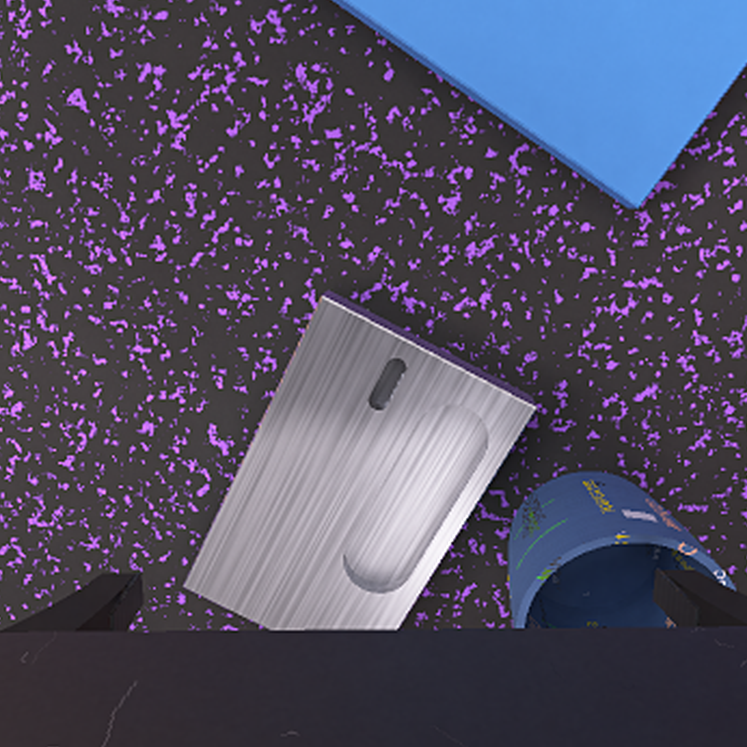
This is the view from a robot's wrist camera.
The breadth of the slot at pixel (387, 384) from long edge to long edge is 5 millimeters.
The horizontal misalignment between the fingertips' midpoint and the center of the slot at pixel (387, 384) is 30 millimeters.
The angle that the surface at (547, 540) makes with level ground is 88 deg.
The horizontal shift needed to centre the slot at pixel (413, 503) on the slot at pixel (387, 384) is 34 millimeters.
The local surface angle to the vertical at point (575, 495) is 5 deg.
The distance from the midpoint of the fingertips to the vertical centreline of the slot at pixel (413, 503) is 4 millimeters.
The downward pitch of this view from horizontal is 76 deg.
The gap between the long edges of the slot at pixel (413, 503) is 20 millimeters.
